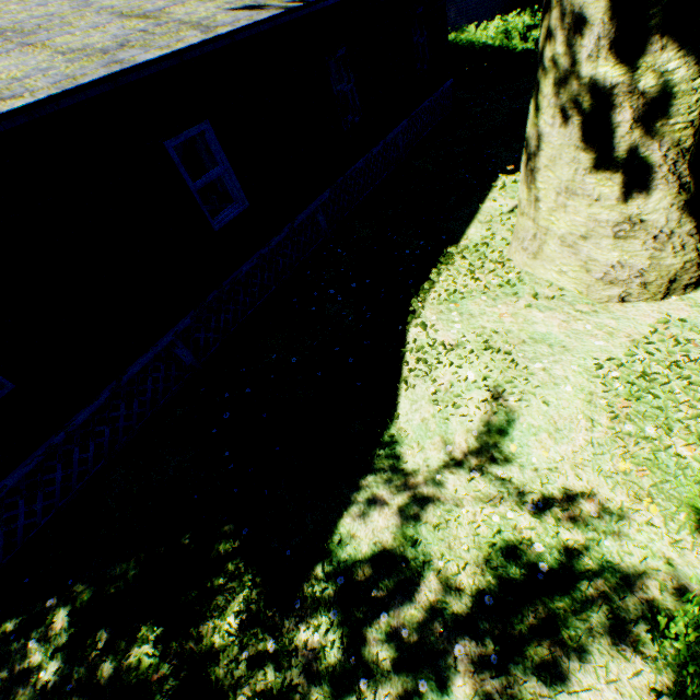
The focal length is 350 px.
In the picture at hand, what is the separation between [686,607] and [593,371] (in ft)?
7.59

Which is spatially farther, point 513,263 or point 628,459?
point 513,263

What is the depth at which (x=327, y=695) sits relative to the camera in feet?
10.5

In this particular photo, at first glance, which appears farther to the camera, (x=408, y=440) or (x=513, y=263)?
(x=513, y=263)

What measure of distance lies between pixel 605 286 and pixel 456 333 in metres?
2.02

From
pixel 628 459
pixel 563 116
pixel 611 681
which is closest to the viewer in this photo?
pixel 611 681

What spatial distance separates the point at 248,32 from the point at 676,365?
7.32m

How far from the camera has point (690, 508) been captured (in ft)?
10.3

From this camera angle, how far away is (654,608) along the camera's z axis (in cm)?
293

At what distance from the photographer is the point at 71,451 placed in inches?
257

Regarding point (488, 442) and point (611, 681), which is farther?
point (488, 442)

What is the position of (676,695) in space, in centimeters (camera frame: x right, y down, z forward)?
(231, 244, 247)

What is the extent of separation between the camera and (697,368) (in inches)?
149

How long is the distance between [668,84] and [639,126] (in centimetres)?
38

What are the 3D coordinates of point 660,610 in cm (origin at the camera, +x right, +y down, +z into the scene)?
(263, 222, 297)

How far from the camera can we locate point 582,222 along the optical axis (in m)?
4.69

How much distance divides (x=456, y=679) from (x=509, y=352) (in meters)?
3.44

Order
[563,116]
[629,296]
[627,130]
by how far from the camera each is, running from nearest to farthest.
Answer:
1. [627,130]
2. [563,116]
3. [629,296]

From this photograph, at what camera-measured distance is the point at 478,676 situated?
301cm

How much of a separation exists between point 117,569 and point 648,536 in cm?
616

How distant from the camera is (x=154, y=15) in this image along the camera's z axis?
17.6 ft

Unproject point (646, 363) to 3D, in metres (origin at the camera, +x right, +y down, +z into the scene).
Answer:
(3.39, 0.16, 3.99)

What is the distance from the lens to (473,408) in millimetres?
4457
